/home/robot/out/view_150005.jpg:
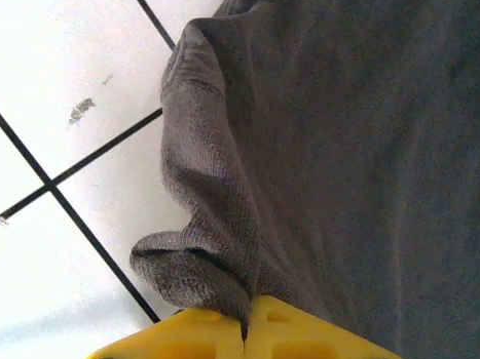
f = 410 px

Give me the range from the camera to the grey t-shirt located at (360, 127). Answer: Maybe 10.5 inches.
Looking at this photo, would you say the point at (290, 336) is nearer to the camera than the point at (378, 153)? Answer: yes
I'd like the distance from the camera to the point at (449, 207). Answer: Its depth is about 11.4 inches.
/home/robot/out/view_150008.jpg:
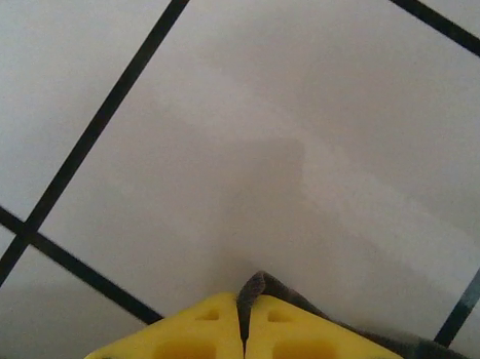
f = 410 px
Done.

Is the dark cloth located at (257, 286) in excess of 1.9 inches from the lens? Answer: yes
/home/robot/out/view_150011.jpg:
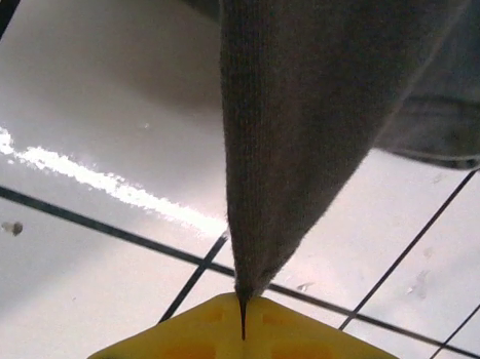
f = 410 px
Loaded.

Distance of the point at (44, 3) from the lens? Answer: 4.1 inches or so.
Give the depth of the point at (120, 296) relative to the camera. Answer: About 6.3 inches from the camera.
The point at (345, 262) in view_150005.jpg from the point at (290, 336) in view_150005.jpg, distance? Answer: About 7.7 inches.
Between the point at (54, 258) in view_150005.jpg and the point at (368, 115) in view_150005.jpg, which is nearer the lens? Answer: The nearer one is the point at (54, 258) in view_150005.jpg.
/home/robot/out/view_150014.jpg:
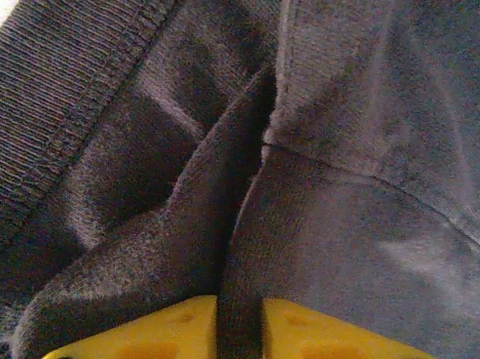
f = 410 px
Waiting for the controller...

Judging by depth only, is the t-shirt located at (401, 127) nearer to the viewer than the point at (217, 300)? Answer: no
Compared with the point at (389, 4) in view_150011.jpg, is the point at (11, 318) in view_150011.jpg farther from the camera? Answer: yes
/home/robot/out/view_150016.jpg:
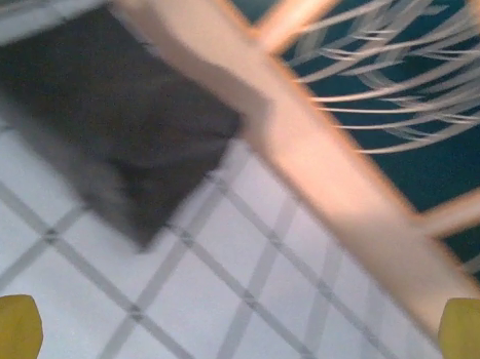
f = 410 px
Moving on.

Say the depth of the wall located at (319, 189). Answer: Close to 23.7 inches.
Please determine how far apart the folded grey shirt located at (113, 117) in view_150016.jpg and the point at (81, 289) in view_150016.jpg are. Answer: My estimate is 6.2 inches.
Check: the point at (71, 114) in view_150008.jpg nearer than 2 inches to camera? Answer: no
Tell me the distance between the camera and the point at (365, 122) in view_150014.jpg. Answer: 4.2 inches from the camera.
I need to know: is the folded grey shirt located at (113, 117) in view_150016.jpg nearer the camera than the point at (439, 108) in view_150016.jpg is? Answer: yes
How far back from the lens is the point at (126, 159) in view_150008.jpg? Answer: Around 4.0 inches.
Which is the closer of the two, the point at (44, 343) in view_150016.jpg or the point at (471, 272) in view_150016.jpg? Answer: The point at (44, 343) in view_150016.jpg.
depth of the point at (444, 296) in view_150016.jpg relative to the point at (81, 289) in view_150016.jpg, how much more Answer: About 11.8 inches.
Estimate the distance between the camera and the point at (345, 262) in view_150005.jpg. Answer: Around 10.2 inches.
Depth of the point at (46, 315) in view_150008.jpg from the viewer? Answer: Looks like 4.0 inches.
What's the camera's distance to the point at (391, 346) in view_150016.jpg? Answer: 23.0 inches, roughly.
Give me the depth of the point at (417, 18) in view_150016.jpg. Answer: The camera is 17.5 inches from the point at (417, 18) in view_150016.jpg.
